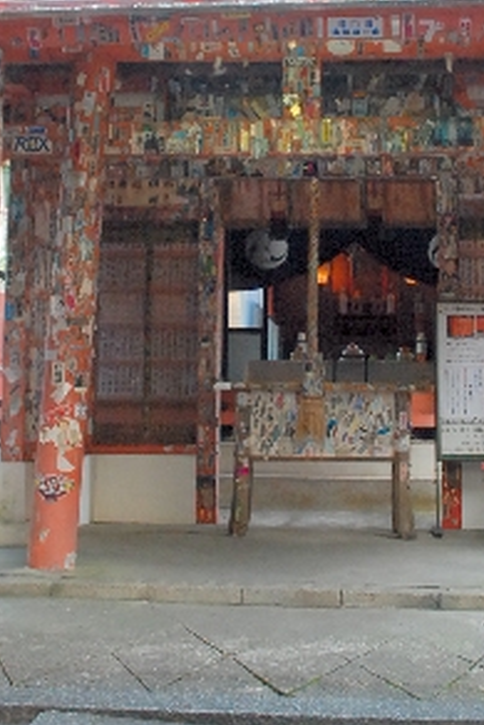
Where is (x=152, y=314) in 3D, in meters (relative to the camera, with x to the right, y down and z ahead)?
(-0.85, -0.47, 10.88)

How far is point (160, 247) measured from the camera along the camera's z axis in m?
10.9

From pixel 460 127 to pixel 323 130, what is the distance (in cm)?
92

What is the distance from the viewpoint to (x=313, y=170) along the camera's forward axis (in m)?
8.99

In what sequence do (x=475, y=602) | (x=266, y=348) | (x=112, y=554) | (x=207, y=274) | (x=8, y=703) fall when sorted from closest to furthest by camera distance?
(x=8, y=703) < (x=475, y=602) < (x=112, y=554) < (x=207, y=274) < (x=266, y=348)

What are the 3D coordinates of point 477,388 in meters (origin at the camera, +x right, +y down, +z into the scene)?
(2.11, 0.23, 10.23)

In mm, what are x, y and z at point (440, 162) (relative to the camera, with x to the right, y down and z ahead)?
(1601, -1603, 8984)

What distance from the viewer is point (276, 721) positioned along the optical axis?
18.3ft

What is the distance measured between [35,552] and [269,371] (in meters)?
4.47

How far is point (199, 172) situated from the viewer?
10.1m

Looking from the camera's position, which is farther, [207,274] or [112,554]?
[207,274]

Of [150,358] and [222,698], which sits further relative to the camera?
[150,358]

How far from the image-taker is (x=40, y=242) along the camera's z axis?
1012 centimetres

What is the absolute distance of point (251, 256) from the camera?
12.3 m

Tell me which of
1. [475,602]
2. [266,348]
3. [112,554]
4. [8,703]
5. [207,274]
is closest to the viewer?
[8,703]

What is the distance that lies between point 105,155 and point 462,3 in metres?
2.91

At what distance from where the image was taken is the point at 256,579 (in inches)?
317

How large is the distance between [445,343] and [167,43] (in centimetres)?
457

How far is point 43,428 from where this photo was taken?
798cm

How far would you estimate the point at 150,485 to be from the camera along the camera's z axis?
10871mm

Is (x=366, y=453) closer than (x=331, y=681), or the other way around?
(x=331, y=681)

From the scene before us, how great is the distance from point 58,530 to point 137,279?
3.38 m

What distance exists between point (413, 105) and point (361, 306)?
823cm
